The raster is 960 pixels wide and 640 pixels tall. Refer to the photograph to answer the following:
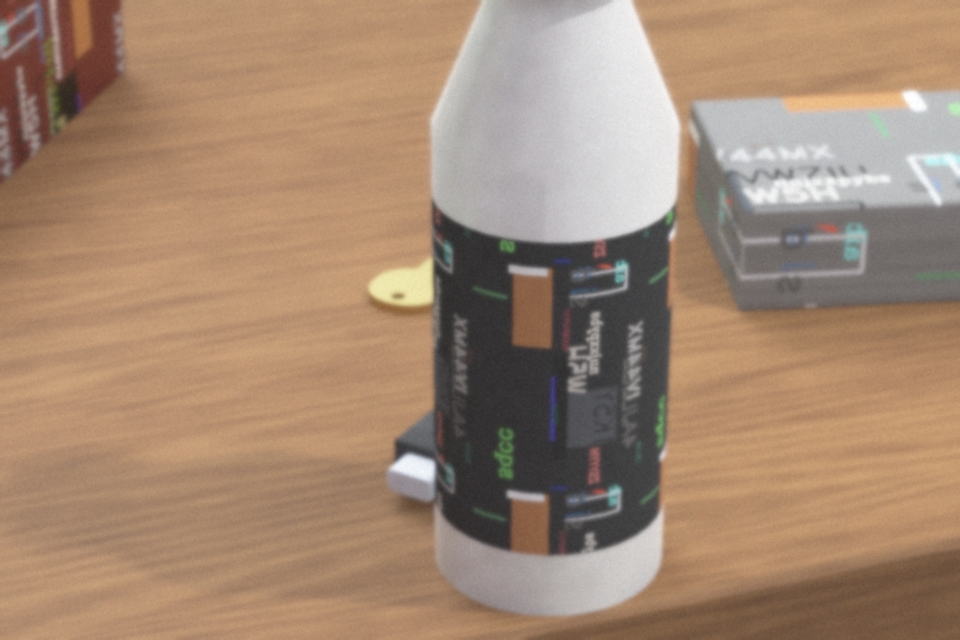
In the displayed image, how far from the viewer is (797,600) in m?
0.51

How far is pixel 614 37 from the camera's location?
0.45 m

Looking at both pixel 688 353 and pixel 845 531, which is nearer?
pixel 845 531

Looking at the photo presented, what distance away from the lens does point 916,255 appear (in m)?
0.61

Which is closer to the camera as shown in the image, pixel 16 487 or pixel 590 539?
pixel 590 539

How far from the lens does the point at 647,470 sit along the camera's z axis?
1.608 feet

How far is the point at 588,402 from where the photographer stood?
47.2 centimetres

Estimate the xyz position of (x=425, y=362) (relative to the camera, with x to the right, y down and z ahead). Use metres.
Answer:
(-0.014, 0.011, 0.593)

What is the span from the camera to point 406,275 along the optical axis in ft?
2.07

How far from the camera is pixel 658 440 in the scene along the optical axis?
0.49m

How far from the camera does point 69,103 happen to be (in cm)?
72.7

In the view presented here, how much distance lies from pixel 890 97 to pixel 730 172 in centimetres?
7.3

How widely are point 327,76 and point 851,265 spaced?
21.9cm

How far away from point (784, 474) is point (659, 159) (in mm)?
116

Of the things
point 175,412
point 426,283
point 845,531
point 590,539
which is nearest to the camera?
point 590,539

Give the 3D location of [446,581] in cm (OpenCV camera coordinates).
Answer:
(-0.7, 5.6, 50.6)

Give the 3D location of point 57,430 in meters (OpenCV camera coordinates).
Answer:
(-0.101, 0.026, 0.563)

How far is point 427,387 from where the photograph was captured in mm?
582

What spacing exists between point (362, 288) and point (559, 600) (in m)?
0.16

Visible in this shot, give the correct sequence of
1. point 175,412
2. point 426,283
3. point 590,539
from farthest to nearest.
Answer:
1. point 426,283
2. point 175,412
3. point 590,539

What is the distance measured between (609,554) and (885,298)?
0.526 ft

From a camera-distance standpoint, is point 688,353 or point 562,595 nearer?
point 562,595

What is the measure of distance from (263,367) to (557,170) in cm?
16.3
